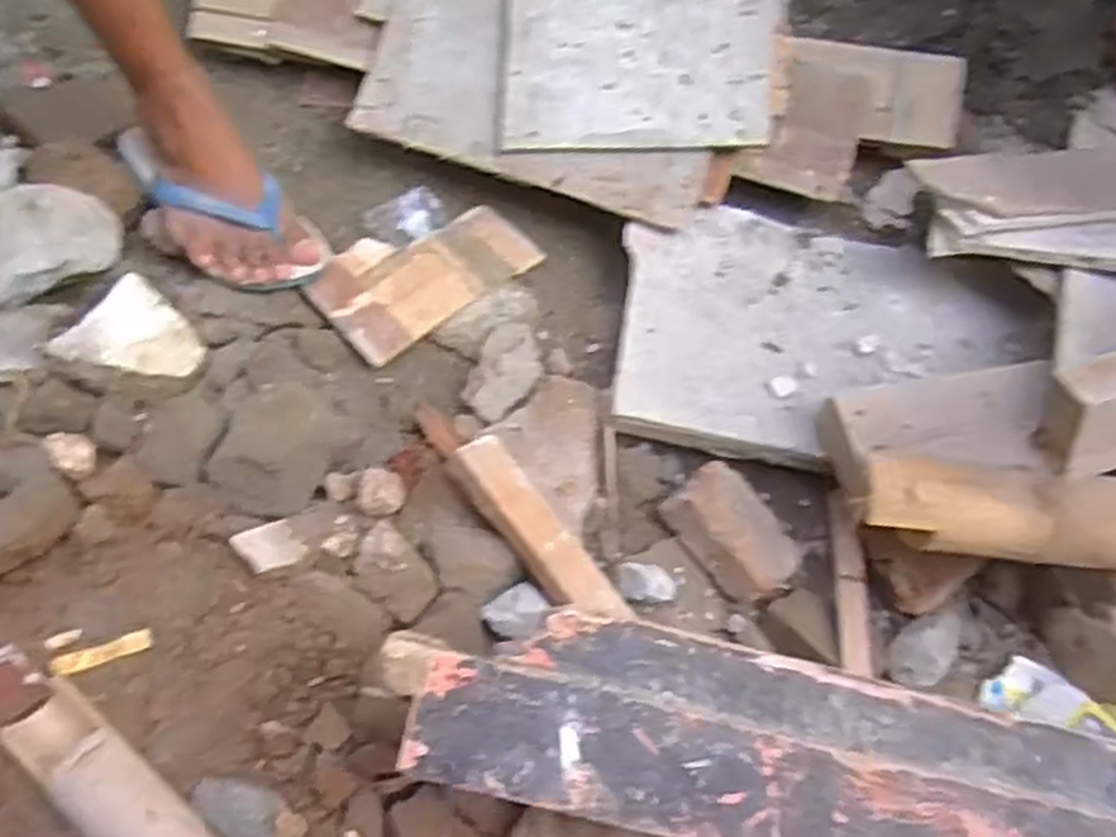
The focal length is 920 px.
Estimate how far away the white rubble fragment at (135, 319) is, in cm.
76.6
